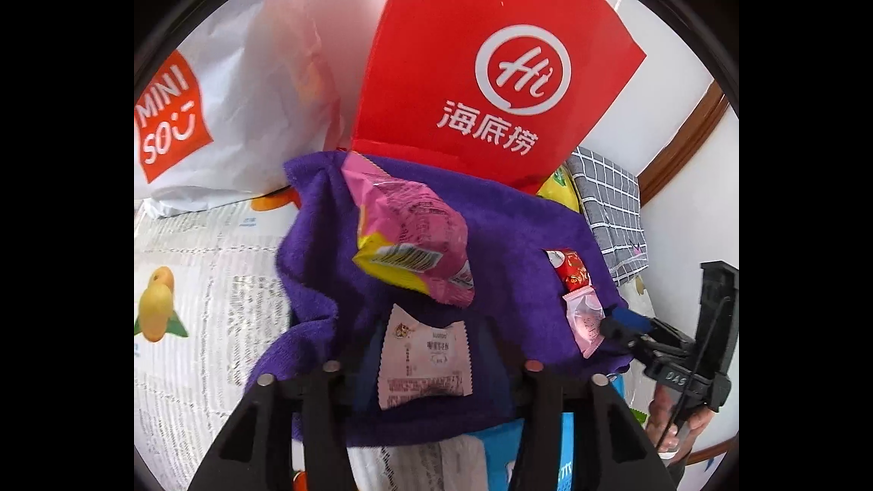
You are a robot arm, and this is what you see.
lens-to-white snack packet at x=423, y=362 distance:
0.129 m
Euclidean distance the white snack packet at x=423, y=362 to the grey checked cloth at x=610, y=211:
0.401 m
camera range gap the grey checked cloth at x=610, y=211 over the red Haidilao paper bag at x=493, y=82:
0.183 m
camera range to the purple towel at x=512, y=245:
0.233 m
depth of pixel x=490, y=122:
0.168 m
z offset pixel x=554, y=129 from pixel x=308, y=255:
0.051 m
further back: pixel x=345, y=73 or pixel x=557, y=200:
pixel x=557, y=200
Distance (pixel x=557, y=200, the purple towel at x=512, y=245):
0.116 m
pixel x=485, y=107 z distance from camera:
0.155 m
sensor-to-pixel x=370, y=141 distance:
0.173 m
